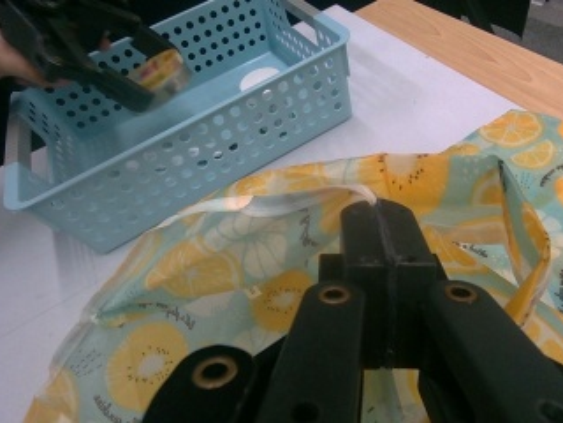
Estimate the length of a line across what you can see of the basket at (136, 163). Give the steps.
Actual size ~ 28.8 cm
Opposite edges: (6, 202), (345, 30)
Size in pixels = sqrt((345 - 6)**2 + (202 - 30)**2) = 380 px
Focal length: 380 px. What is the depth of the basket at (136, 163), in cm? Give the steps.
Depth = focal length * actual size / size in pixels = 380 * 28.8 / 380 = 28.8 cm
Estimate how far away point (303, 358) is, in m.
0.056
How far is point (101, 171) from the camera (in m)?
0.276
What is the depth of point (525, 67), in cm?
40.4
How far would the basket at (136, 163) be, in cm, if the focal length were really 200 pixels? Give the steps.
Depth = focal length * actual size / size in pixels = 200 * 28.8 / 380 = 15.2 cm
